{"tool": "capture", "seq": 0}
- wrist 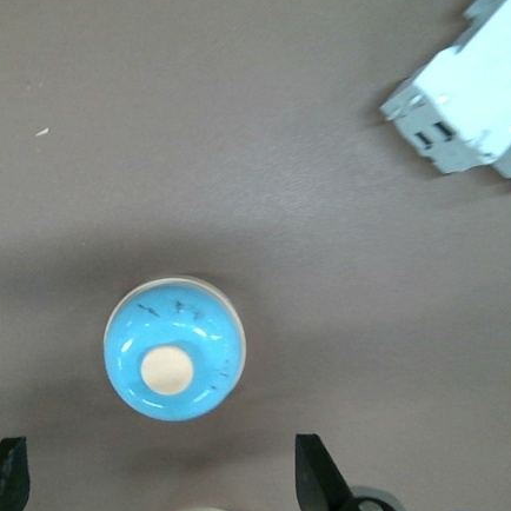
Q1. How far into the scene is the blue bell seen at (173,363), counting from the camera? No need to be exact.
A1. 175 mm

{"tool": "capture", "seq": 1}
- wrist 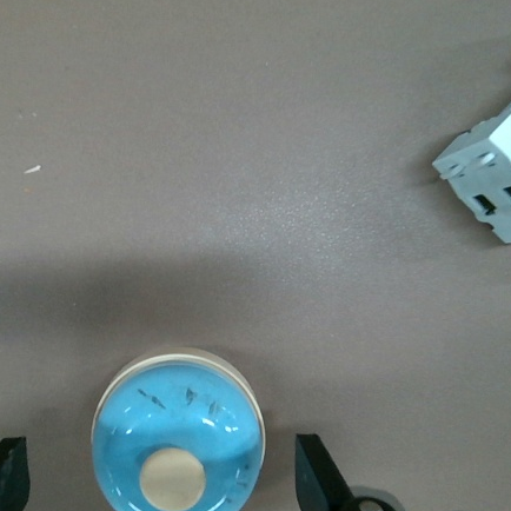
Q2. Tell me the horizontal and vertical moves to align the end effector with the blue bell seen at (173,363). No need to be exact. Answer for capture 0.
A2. Right 4 mm; up 26 mm

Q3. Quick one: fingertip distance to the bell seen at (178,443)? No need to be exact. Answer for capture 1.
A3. 26 mm

